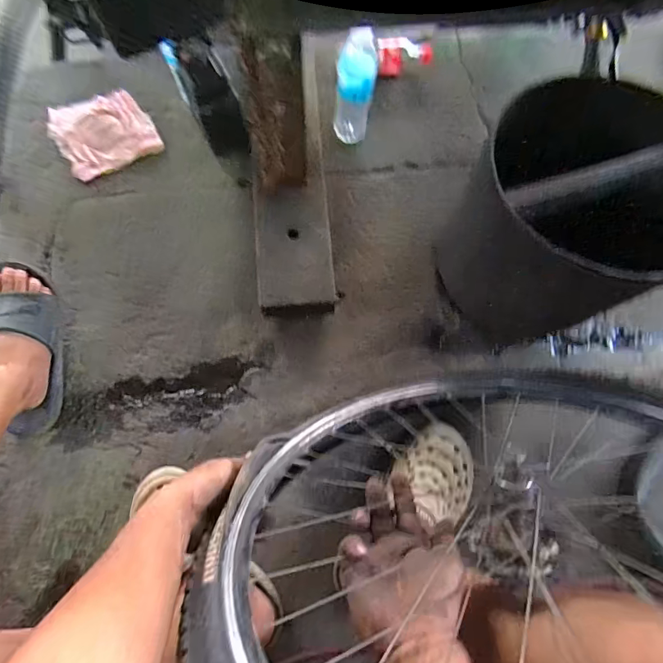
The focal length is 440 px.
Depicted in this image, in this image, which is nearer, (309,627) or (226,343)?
(309,627)

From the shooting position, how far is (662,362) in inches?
30.72

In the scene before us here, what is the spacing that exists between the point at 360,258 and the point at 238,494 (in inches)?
18.83

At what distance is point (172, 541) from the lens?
1.374 feet

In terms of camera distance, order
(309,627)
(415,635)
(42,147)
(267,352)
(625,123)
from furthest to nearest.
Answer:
(42,147)
(267,352)
(309,627)
(625,123)
(415,635)

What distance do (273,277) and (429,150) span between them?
1.474ft

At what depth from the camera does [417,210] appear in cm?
83.1

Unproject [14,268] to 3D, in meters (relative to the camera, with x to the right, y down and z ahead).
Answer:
(-0.509, -0.102, 0.712)

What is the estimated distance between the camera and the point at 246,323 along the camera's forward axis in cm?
77.1

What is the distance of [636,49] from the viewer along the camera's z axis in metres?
1.061

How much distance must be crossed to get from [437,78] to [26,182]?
834 mm

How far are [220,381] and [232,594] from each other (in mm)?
409

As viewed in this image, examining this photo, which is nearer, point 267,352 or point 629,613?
point 629,613

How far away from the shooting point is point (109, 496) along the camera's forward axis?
699mm

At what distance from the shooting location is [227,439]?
0.721m

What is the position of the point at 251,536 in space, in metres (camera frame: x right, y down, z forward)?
(-0.081, 0.208, 0.451)

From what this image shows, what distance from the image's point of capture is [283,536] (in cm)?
67.8

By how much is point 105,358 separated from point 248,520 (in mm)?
435

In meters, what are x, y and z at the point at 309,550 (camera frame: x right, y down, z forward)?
(-0.034, 0.336, 0.680)

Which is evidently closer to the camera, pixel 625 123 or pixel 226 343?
pixel 625 123

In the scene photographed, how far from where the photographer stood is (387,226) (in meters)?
0.832

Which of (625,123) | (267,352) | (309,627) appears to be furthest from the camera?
(267,352)

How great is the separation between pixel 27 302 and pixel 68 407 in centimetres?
18.1
